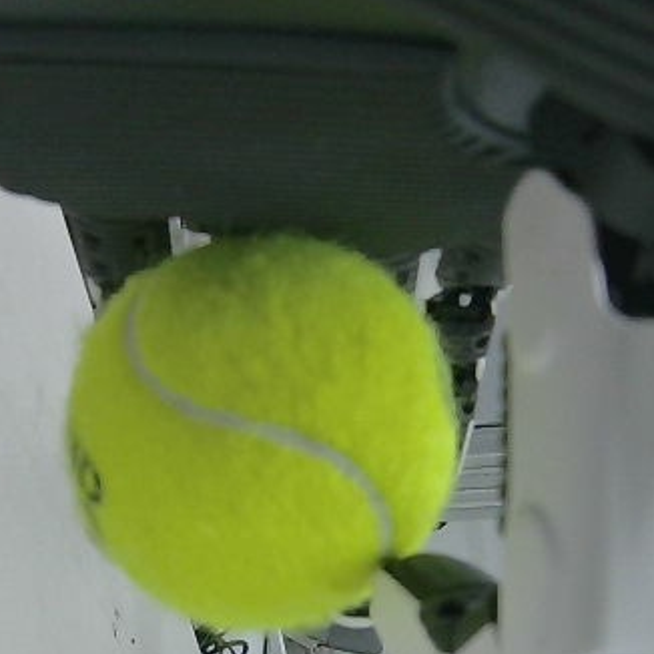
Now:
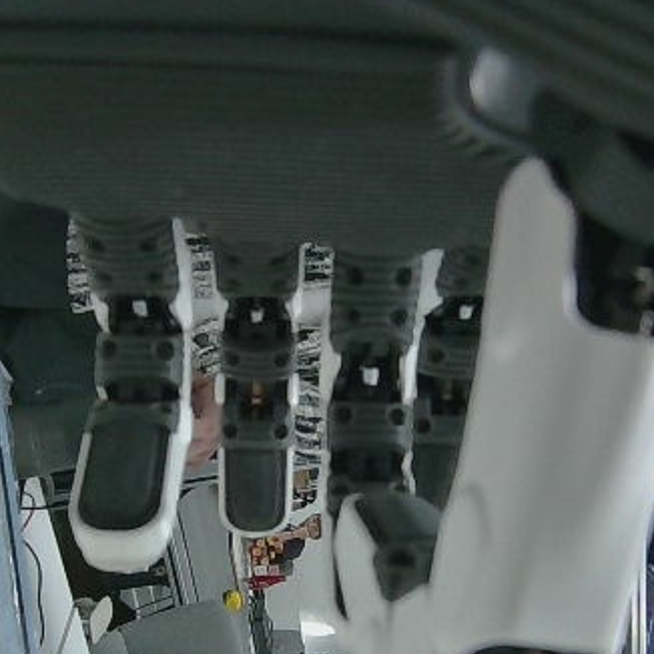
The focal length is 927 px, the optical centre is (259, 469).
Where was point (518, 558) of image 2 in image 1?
moved
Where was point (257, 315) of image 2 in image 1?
moved
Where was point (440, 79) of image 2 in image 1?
on the gripper
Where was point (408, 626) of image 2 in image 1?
on the gripper
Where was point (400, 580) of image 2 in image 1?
on the gripper
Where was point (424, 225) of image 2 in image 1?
on the gripper
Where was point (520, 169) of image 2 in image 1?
on the gripper
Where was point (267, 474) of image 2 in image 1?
moved
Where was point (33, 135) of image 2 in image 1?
on the gripper
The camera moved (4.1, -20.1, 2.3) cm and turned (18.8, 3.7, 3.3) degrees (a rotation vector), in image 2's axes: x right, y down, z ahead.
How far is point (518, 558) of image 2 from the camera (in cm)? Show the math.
In image 1: it moved, so can't triangulate
Depth ≈ 8.6 cm
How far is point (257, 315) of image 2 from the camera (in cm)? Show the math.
In image 1: it moved, so can't triangulate
Depth ≈ 19.5 cm
